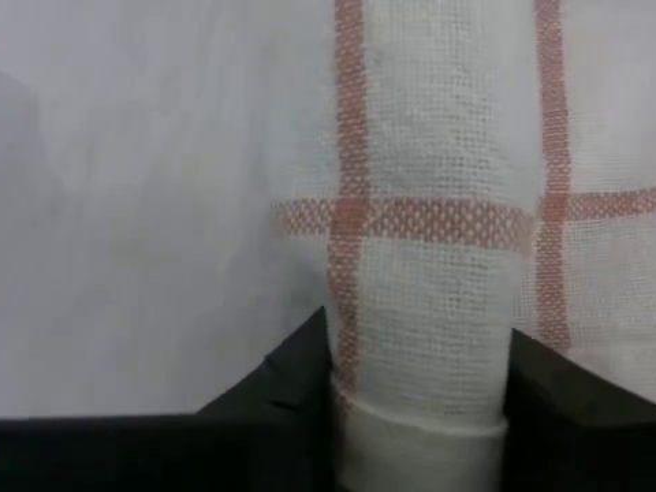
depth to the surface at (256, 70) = 12.4 cm.
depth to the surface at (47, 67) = 12.7 cm.
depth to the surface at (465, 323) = 7.2 cm.
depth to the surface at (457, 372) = 7.1 cm.
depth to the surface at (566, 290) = 11.6 cm.
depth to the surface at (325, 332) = 8.6 cm.
